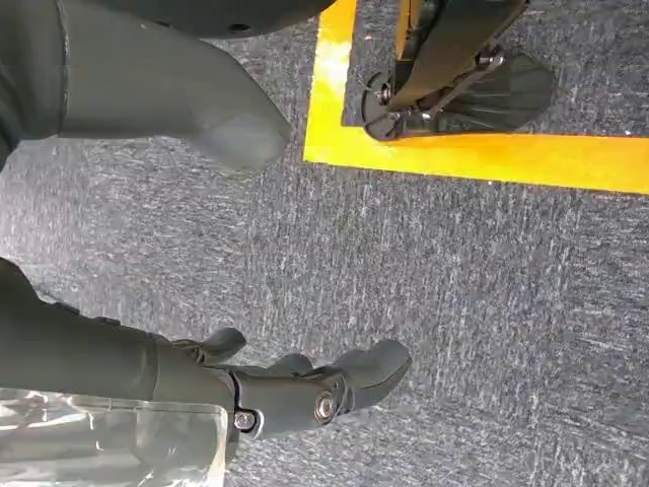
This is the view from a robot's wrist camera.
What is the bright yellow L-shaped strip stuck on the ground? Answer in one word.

Tape

How far into the scene is the carpet floor at pixel x=470, y=305, counting from the camera?

58.5 cm.

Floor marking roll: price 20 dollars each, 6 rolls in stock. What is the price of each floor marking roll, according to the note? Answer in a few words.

20 dollars each

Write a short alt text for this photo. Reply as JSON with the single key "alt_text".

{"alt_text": "Dark robotic fingers seen from above a speckled grey surface, with a bright yellow corner marking near the top right"}

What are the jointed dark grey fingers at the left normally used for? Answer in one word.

Grasping

